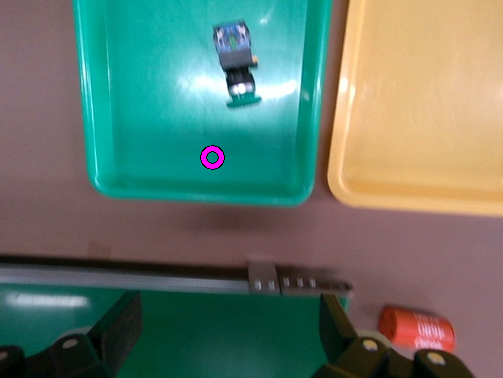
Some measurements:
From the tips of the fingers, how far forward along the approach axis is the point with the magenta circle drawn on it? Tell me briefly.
About 20.1 cm.

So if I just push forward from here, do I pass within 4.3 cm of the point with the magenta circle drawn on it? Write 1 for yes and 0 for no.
0

